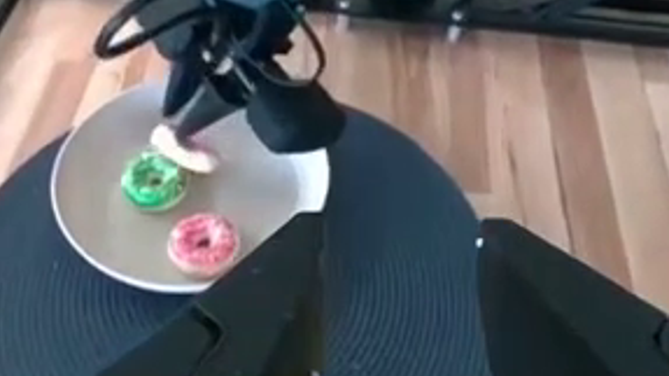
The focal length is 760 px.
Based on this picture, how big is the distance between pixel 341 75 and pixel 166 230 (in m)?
0.22

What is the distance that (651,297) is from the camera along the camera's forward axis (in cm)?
55.5

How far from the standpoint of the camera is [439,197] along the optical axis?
0.59 meters

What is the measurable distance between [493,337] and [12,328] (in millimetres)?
467

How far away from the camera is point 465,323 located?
0.53m

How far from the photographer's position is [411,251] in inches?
22.10

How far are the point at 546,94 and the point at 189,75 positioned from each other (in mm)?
341

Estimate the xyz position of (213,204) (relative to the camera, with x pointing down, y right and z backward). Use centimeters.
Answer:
(1.1, -9.0, -57.0)

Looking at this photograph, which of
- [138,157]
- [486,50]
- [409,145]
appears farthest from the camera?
[486,50]

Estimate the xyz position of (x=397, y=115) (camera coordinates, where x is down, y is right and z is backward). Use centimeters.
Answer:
(-6.4, 5.5, -65.3)

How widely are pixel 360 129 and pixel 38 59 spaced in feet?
0.96

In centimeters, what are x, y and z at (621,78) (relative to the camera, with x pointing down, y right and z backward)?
(-10.5, 27.3, -70.6)

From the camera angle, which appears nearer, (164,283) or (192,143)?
(164,283)

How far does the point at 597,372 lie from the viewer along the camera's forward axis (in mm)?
71

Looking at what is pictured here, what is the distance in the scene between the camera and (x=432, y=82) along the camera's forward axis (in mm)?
683

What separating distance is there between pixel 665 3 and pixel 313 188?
448 millimetres

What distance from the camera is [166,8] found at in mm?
445

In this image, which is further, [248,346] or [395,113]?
[395,113]

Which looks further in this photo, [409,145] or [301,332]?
[409,145]

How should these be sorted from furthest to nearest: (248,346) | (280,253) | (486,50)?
1. (486,50)
2. (280,253)
3. (248,346)

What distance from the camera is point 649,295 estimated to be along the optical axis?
557 millimetres

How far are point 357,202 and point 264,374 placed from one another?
0.52 meters

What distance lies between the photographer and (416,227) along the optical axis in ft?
1.89
